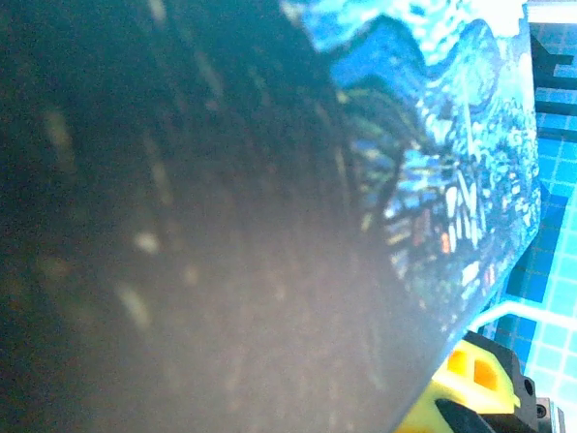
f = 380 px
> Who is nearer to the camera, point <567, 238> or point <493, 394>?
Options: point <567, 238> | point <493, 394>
point <493, 394>
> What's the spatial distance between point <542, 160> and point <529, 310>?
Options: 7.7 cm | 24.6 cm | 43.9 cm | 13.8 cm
24.6 cm
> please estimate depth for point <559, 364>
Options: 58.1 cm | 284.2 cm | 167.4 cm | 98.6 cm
58.1 cm
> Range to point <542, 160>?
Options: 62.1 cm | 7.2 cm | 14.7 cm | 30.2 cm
62.1 cm
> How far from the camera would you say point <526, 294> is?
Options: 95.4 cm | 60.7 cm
60.7 cm
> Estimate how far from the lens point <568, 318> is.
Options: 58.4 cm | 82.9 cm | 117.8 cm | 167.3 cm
58.4 cm
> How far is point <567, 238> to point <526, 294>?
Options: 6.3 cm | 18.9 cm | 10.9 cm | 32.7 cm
10.9 cm
